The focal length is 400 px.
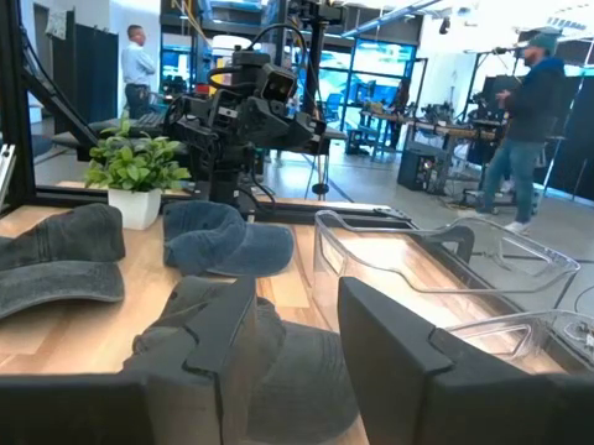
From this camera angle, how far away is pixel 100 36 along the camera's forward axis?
348.4 centimetres

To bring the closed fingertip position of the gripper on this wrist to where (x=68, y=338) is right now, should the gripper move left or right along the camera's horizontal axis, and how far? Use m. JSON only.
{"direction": "left", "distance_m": 0.220}

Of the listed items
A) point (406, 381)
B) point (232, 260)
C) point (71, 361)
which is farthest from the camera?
point (232, 260)

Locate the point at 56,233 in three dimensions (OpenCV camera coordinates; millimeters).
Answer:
(-273, 12, 431)

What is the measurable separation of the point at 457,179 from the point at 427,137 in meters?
0.559

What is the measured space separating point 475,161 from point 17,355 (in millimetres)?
4665

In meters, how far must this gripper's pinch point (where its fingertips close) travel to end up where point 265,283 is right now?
0.422

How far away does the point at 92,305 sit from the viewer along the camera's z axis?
0.418 m

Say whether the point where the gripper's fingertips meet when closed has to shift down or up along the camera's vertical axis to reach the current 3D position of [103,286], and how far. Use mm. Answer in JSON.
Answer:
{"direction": "down", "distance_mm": 49}

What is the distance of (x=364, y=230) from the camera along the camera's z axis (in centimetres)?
77.4

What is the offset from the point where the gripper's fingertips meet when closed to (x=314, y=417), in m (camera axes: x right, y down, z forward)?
(0.010, 0.117, 0.170)

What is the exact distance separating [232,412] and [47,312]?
1.370 ft

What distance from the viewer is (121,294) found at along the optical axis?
0.430 meters

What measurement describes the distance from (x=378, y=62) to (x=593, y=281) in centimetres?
331.2

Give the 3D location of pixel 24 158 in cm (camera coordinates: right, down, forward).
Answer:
(-47.2, -11.0, 65.4)

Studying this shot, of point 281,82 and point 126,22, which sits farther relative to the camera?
point 126,22

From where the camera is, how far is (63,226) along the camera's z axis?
44.0cm

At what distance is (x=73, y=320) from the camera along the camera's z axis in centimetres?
39.0

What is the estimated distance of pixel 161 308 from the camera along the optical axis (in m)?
0.436

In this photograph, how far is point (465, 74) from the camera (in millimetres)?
4745

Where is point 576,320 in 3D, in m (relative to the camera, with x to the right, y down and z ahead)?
(0.302, 0.107, 0.458)

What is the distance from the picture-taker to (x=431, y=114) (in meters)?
4.581

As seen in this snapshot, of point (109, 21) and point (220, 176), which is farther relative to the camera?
point (109, 21)

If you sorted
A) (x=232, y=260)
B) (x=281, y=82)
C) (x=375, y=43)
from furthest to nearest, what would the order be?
(x=375, y=43)
(x=281, y=82)
(x=232, y=260)

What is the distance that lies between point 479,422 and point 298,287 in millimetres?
482

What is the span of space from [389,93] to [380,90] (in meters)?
0.110

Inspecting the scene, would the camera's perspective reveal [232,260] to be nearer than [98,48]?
Yes
